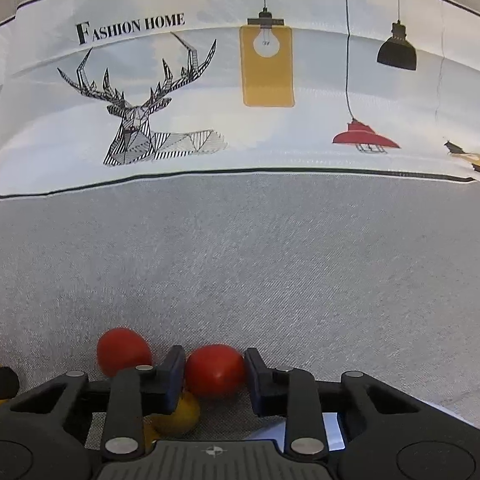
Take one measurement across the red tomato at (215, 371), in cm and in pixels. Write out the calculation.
Actual span: about 2.5 cm
Edges: (215, 344), (215, 397)
Span in pixels = 397 - 344 = 53 px
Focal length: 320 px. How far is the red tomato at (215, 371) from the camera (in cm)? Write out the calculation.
Depth = focal length * actual span / span in pixels = 320 * 2.5 / 53 = 15.1 cm
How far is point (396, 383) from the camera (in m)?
0.159
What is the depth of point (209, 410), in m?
0.162
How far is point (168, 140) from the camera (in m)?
0.309
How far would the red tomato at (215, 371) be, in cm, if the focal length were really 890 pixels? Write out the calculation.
Depth = focal length * actual span / span in pixels = 890 * 2.5 / 53 = 42.0 cm
